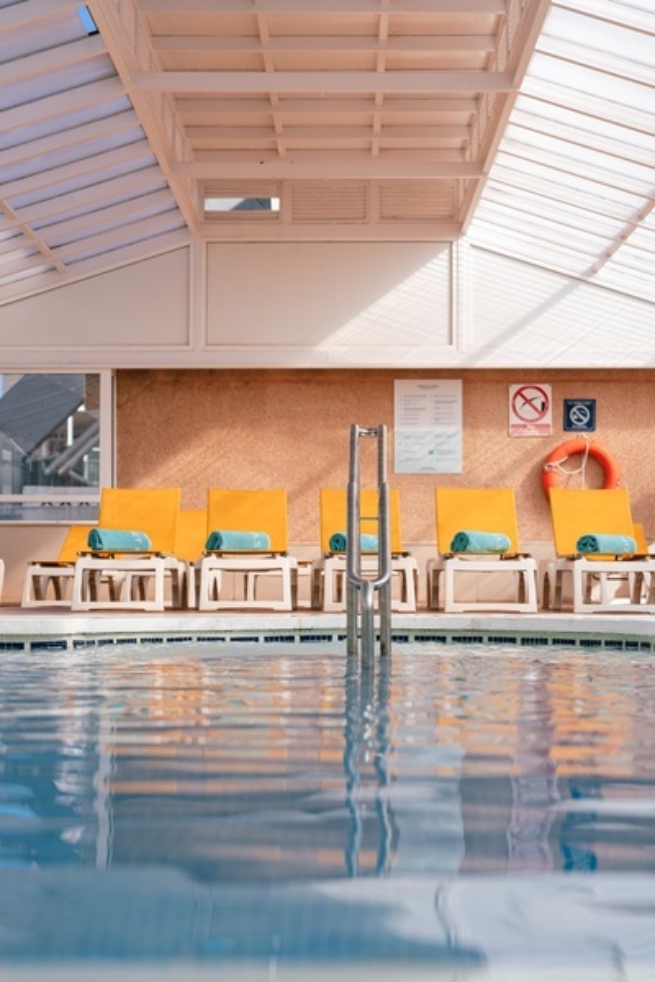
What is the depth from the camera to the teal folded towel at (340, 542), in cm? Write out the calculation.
Edge pixels: (328, 542), (378, 542)
Actual span parallel to the image plane: about 35.5 cm
Span in the image = 378 - 328 = 50 px
Focal length: about 1320 px
Distance = focal length * actual span / span in the image = 1320 * 35.5 / 50 = 937.2 cm
